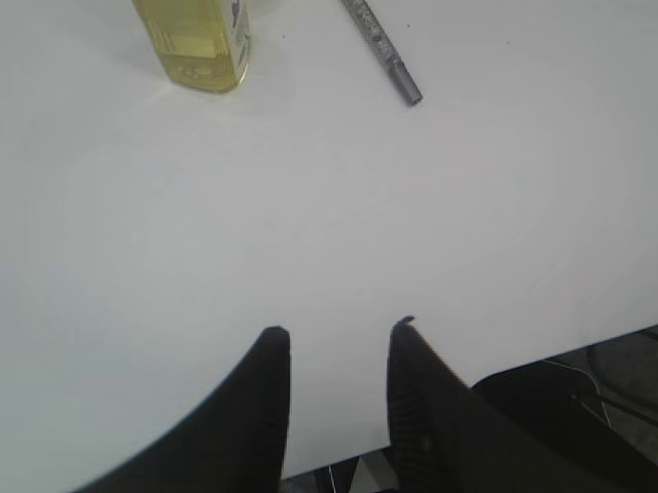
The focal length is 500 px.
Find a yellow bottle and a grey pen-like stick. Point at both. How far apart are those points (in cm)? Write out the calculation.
Yellow bottle: pixel (199, 36), depth ≈ 31.9 cm
Grey pen-like stick: pixel (412, 91), depth ≈ 38.7 cm
Difference in the image plane ≈ 14.6 cm
Depth difference = 38.7 - 31.9 = 6.8 cm
Distance = √(difference in the image plane² + depth difference²) = √(14.6² + 6.8²) = 16.1 cm
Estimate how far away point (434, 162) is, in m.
0.386
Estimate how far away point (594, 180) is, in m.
0.394
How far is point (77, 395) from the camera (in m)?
0.329
